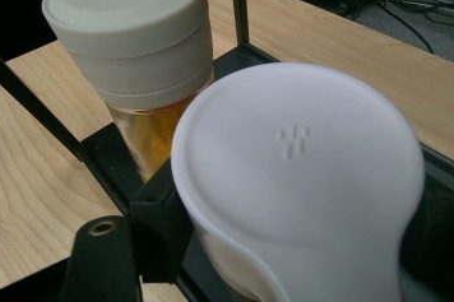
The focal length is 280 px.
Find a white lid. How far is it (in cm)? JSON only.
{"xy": [105, 26], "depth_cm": 8.5}
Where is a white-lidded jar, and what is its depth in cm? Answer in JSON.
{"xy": [135, 38], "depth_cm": 8.7}
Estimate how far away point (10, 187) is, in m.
0.227
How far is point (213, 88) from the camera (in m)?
0.066
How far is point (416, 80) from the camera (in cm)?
28.9
